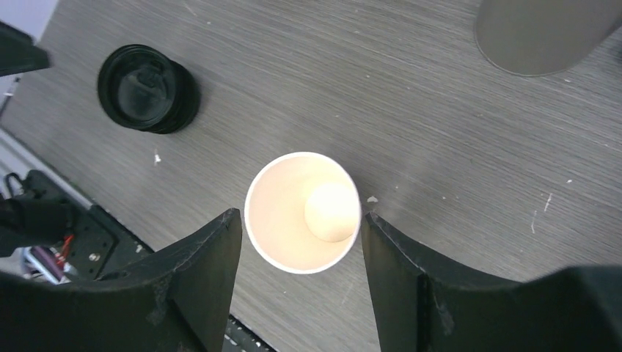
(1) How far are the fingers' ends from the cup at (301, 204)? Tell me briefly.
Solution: It's 170 mm.
